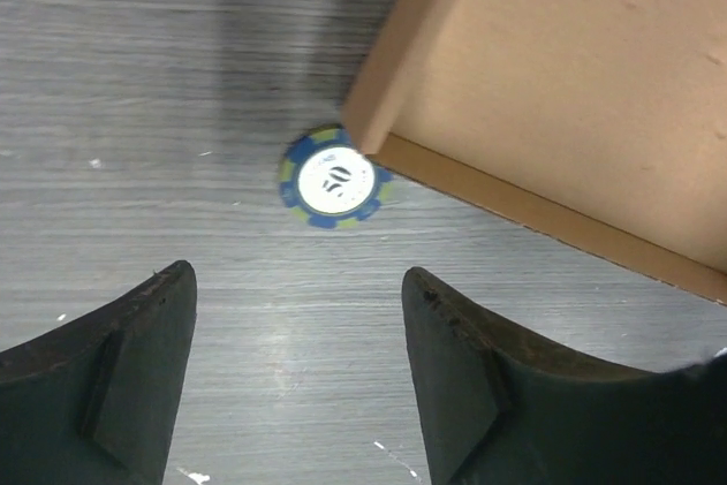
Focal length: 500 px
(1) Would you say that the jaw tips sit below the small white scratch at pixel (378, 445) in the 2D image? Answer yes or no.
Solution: no
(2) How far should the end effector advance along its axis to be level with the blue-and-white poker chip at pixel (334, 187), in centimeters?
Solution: 3.8
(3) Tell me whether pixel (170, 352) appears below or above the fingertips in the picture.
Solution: below
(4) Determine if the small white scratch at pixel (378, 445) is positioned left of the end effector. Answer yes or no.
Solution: no
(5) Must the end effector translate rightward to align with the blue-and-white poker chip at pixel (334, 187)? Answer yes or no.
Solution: yes
